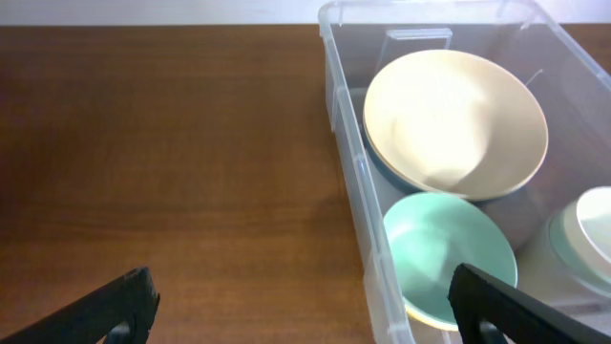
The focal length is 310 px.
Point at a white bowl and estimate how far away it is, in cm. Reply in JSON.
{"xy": [454, 123], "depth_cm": 40.4}
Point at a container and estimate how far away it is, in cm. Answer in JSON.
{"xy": [374, 32], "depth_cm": 40.5}
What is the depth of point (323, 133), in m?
0.438
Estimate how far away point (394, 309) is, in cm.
19.0
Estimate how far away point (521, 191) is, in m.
0.391
